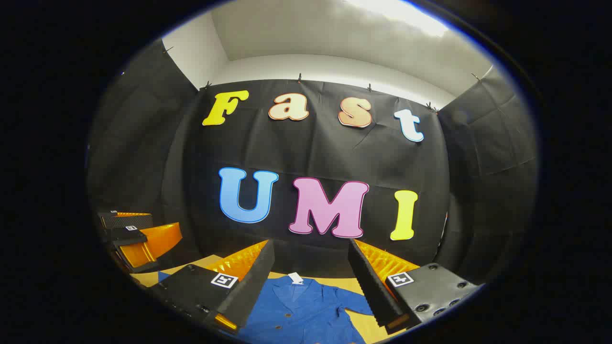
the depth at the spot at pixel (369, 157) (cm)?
85.3 centimeters
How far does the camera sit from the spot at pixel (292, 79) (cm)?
111.1 centimeters
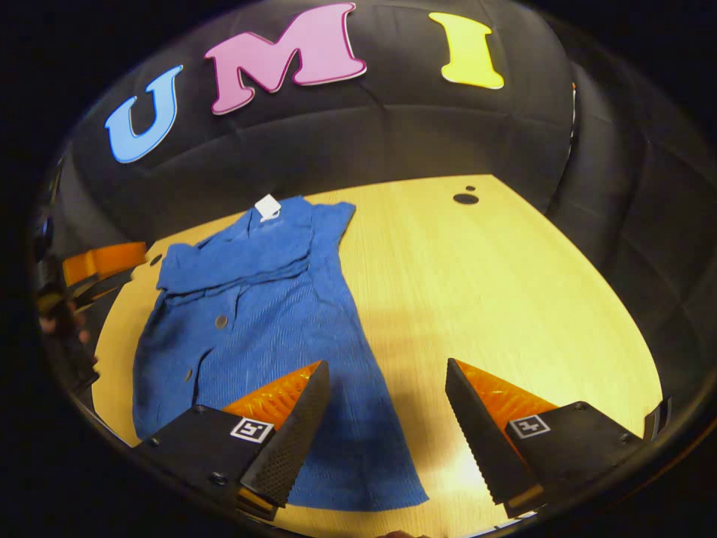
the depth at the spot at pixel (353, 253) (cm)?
35.7 centimeters
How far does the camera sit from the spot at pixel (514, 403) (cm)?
7.5 centimeters
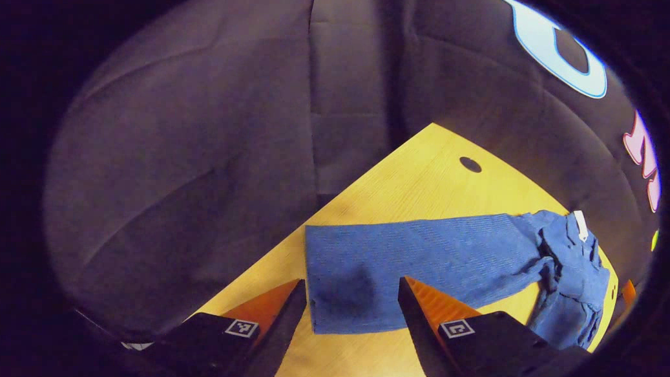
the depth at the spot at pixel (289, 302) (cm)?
11.0 centimeters
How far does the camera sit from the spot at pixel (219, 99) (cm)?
35.7 centimeters
